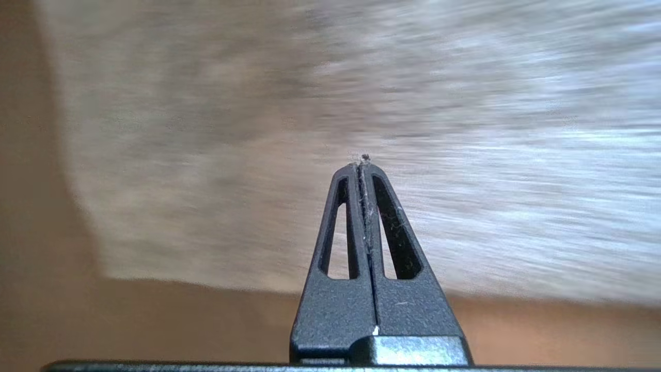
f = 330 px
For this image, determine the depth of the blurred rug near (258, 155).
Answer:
25.7 cm
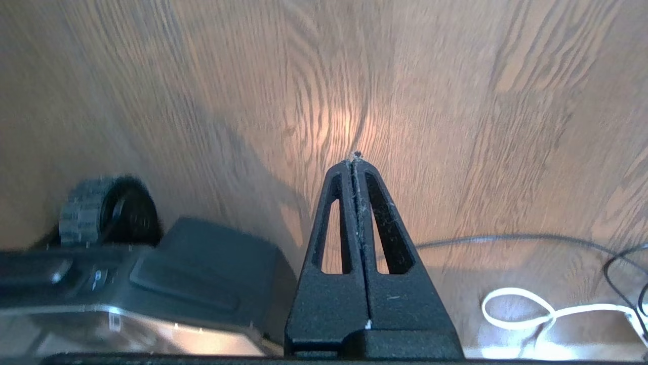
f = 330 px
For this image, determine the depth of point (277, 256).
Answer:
52.4 cm
